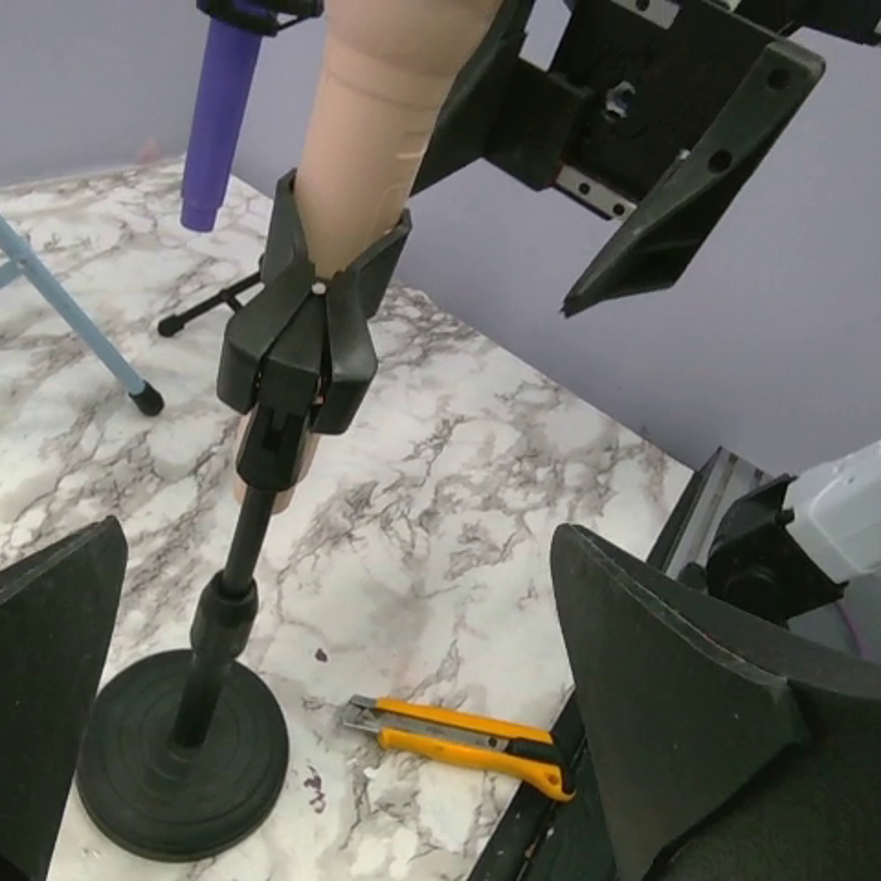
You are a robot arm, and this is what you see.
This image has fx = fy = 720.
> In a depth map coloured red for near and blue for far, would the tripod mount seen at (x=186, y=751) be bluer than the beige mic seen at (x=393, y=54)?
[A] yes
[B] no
A
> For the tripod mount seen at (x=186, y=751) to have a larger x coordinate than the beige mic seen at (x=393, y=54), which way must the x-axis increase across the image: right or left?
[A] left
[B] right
A
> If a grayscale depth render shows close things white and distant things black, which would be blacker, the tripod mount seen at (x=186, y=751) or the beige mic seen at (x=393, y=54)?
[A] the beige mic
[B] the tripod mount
B
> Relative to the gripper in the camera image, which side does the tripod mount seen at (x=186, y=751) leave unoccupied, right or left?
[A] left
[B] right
B
